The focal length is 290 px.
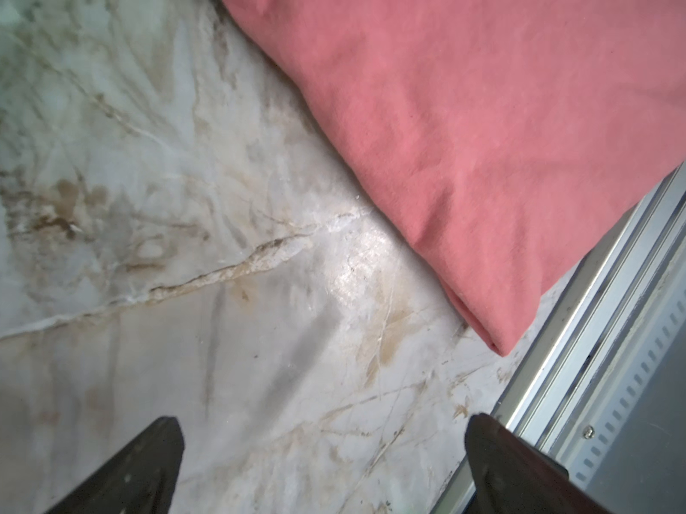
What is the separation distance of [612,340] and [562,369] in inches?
2.07

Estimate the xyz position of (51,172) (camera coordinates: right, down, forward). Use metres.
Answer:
(-0.099, -0.027, 0.093)

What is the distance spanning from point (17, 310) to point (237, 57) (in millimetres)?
116

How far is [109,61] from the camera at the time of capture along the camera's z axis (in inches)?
3.74

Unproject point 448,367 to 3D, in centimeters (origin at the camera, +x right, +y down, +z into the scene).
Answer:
(6.2, 6.1, 17.2)

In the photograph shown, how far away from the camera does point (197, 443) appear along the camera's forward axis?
0.12 meters

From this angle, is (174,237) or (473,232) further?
(473,232)

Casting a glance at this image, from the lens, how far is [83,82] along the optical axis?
0.305 feet

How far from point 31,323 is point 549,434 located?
0.30 metres

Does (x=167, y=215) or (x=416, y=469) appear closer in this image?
(x=167, y=215)

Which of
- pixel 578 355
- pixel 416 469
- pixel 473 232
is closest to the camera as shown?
pixel 473 232

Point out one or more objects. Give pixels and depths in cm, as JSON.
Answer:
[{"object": "pink t-shirt", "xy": [498, 134], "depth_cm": 14.1}]

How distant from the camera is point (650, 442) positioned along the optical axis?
0.889 feet

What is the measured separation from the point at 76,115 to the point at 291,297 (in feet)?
0.32

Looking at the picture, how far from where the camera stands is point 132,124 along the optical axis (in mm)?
100

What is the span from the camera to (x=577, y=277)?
208 mm

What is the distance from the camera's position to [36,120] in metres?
0.09

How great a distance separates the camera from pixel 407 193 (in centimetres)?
12.9
